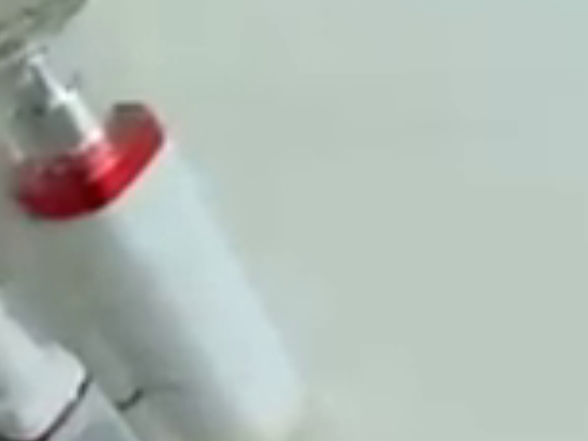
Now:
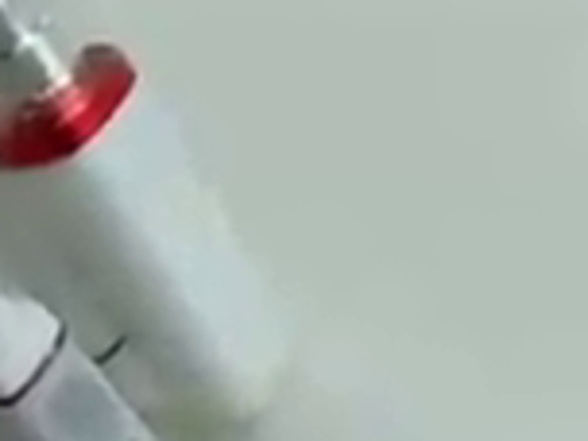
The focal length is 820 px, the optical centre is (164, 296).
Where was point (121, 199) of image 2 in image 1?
[148, 252]
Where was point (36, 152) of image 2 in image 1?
[67, 205]
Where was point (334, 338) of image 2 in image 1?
[349, 392]
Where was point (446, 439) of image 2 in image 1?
out of view
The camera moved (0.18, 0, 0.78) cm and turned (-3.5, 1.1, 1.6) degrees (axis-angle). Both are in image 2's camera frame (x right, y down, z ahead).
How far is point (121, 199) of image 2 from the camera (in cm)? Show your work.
Same point in image 1: (148, 252)
Lens distortion: small
Corrected for the turn = (148, 252) rotated by (3.5, -1.1, -1.6) degrees = (130, 202)
Disparity in x = 130 − 121 = 9 px, too small to triangulate
Depth ≈ 21.0 cm
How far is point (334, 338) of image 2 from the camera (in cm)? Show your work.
Same point in image 1: (349, 392)
Lens distortion: small
Corrected for the turn = (349, 392) rotated by (3.5, -1.1, -1.6) degrees = (334, 336)
Disparity in y = 336 − 338 = -2 px, too small to triangulate
Depth ≈ 28.2 cm
